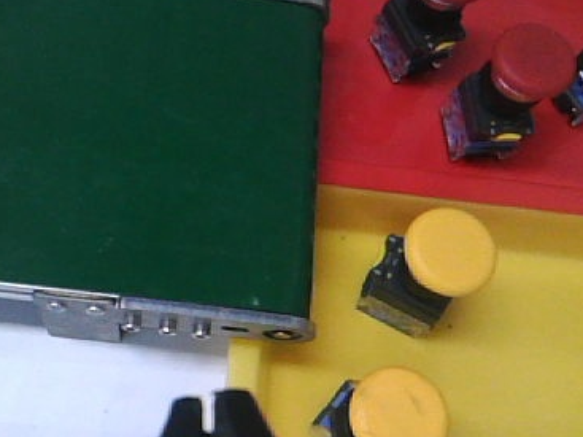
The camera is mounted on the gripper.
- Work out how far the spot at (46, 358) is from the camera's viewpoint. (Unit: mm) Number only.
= 356
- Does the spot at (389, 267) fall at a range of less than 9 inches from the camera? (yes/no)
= No.
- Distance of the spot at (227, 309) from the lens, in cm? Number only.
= 30.9
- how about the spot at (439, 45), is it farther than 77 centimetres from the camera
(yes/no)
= No.
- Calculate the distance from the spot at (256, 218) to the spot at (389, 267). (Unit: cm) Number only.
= 7.1
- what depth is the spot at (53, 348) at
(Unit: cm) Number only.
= 35.8
